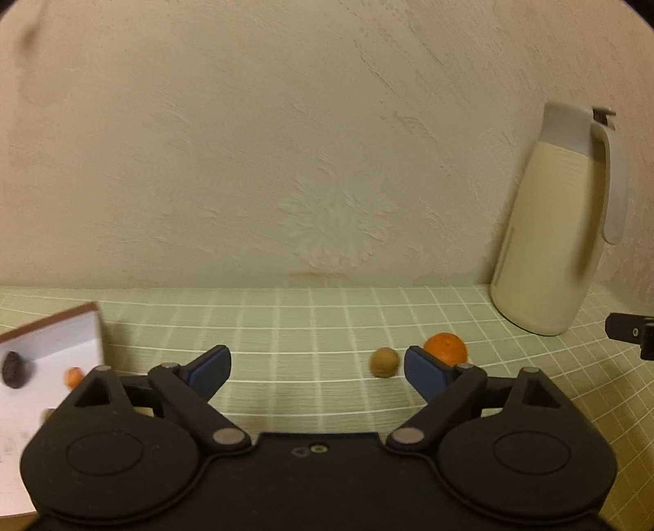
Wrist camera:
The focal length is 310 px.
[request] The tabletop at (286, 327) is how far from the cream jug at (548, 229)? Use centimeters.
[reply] about 29.6 centimeters
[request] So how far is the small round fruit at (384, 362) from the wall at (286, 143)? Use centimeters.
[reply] about 24.2 centimeters
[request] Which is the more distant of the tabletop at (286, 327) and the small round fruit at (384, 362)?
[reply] the tabletop
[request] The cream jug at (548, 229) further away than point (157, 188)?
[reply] no
